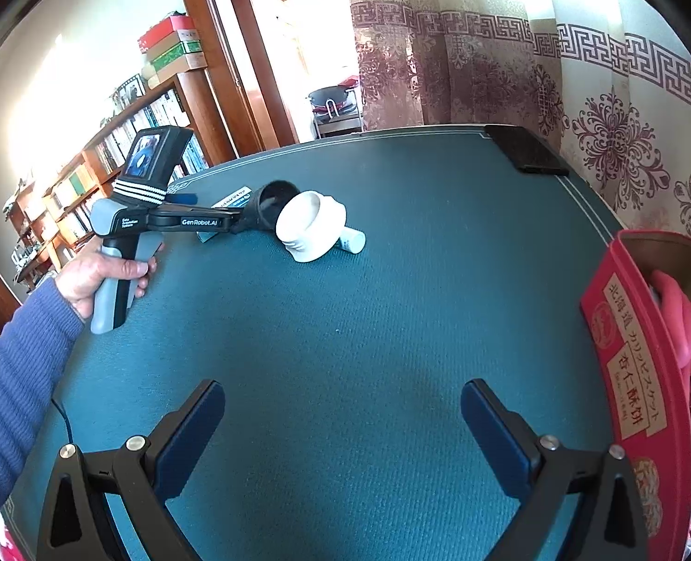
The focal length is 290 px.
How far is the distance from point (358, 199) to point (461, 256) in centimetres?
13.4

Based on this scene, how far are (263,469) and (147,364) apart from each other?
6.06 inches

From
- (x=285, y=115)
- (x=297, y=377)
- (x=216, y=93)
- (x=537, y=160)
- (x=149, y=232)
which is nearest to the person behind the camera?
(x=297, y=377)

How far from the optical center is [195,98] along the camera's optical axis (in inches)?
37.35

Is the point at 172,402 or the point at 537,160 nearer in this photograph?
the point at 172,402

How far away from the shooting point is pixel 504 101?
1.251 feet

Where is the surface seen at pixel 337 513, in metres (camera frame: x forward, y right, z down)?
(0.105, -0.004, 0.114)

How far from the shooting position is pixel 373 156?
14.51 inches

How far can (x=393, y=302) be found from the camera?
0.191 metres

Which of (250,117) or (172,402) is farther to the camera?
(250,117)

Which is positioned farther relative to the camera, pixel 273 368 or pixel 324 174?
pixel 324 174

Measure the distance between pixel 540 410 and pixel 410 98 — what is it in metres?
0.503

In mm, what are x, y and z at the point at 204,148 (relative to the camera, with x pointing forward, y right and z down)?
(1072, -633, -607)

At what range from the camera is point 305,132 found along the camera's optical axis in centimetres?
279.6

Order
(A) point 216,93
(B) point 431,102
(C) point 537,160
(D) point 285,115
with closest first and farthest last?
(C) point 537,160, (B) point 431,102, (A) point 216,93, (D) point 285,115

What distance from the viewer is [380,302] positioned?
19.4 cm

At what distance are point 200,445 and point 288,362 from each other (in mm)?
100

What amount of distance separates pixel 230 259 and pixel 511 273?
255 millimetres

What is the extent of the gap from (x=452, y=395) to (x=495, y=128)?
0.430 metres

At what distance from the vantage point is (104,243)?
0.187 meters

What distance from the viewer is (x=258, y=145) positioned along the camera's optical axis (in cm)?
127.5

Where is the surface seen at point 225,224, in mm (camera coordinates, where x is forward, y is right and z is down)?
(270, -123, -59)

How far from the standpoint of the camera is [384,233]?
24.5 cm
